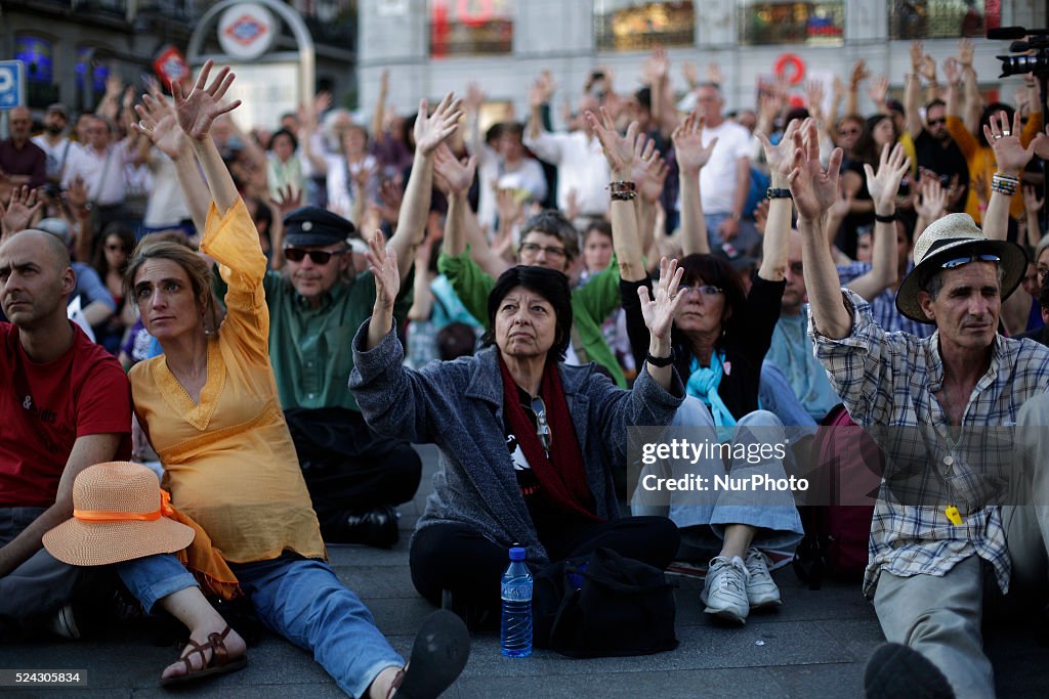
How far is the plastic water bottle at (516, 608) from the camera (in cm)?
381.1
